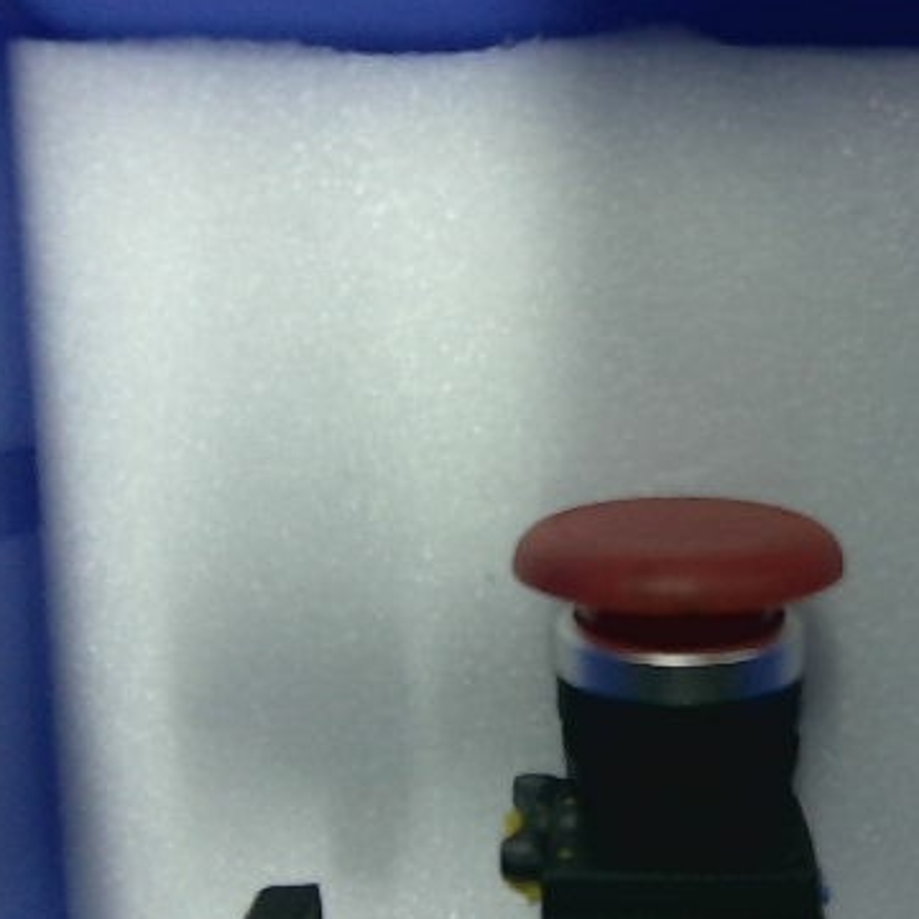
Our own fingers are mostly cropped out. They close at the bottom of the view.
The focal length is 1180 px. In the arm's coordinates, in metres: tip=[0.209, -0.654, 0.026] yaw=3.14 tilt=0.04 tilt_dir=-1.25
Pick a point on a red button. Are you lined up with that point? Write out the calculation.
Red button: pixel (657, 570)
Where the gripper would land: (695, 909)
Gap right in the picture: about -0.005 m
Gap up in the picture: about 0.050 m
Picture right, in the arm's axes = (cos(yaw), sin(yaw)) = (cos(3.14), sin(3.14)) = (-1.000, 0.002)
Picture up, in the arm's axes = (-sin(yaw), cos(yaw)) = (-0.002, -1.000)
Move = gap right * picture right + gap up * picture up = -0.005 * (-1.000, 0.002) + 0.050 * (-0.002, -1.000) = (0.005, -0.050) m
Target = tip + move = (0.209, -0.654) + (0.005, -0.050) = (0.214, -0.704) m
Distance to move = sqrt(0.005^2 + (-0.050)^2) = 0.050 m
Lined up (within 0.02 m)? 0.050 >= 0.02, so no
